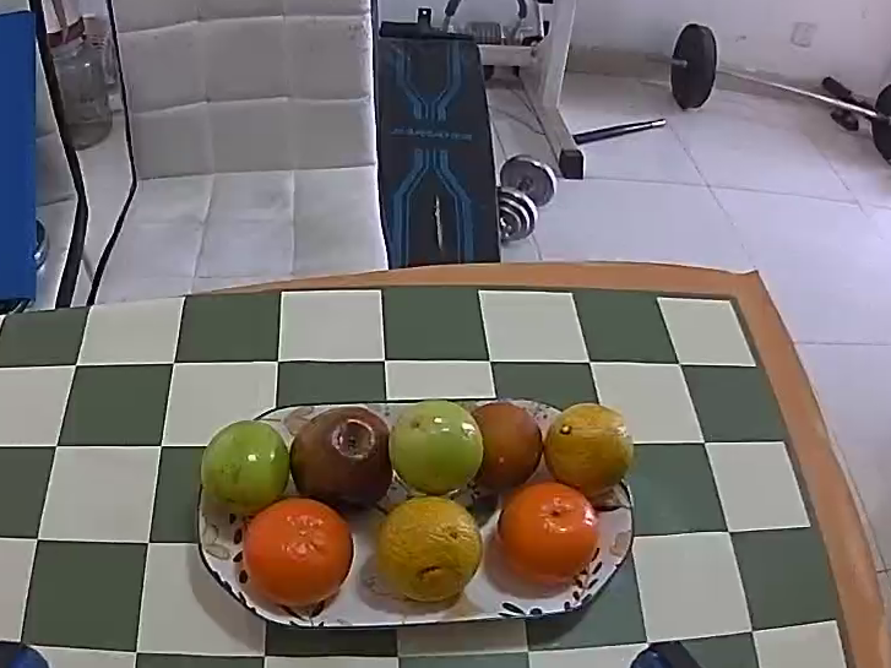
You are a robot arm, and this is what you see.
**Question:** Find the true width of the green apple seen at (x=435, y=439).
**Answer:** That'd be about 0.054 meters.

